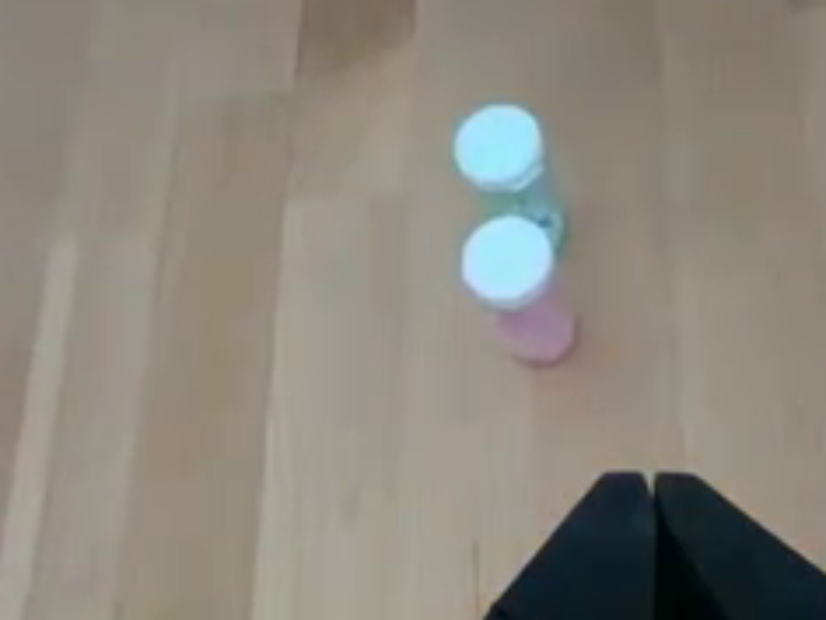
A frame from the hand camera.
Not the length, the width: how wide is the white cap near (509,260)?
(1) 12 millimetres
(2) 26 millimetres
2
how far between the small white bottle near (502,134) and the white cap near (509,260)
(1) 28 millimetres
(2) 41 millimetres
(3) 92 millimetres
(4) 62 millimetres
2
